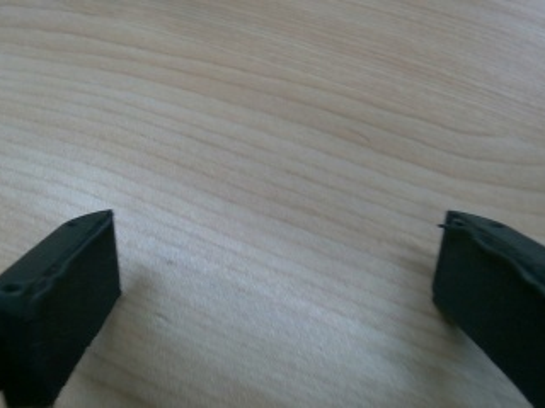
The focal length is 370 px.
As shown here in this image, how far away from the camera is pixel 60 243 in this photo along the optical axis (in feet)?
0.223

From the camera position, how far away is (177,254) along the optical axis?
0.105 meters

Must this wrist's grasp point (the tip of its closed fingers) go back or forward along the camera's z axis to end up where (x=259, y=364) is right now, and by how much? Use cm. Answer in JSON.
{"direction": "back", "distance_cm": 2.0}

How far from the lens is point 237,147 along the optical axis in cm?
12.3

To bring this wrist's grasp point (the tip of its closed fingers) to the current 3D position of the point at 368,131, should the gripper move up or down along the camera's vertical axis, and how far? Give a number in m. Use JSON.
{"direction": "up", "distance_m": 0.031}

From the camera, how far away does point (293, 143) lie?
12.4cm

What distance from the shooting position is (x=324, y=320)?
0.098 metres

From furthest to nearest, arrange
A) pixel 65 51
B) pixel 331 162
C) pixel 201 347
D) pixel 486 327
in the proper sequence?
pixel 65 51
pixel 331 162
pixel 201 347
pixel 486 327

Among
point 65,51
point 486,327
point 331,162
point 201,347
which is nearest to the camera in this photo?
point 486,327

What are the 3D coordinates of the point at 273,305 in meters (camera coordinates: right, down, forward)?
(0.000, 0.027, 0.100)

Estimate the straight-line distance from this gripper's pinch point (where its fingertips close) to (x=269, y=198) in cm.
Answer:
0.8

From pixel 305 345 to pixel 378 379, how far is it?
0.019 meters

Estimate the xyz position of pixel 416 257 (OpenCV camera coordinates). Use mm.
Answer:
(40, 15, 107)

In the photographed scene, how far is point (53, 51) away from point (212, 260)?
11.2 cm

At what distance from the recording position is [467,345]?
0.097 meters

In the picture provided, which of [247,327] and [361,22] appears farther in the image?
[361,22]

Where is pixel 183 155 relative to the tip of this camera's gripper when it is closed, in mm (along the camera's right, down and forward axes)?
(-29, -23, 8)

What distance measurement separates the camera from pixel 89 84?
0.440 ft

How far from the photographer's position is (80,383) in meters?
0.088

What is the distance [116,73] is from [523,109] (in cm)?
14.6

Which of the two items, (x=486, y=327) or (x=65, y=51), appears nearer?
(x=486, y=327)

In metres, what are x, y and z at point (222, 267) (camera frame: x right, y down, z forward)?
(-0.014, 0.018, 0.104)

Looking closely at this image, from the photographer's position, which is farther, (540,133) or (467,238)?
(540,133)

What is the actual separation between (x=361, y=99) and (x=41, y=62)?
0.125 meters

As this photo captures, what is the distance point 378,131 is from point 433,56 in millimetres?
44

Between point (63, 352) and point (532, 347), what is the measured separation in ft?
0.262

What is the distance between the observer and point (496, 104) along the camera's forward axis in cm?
13.4
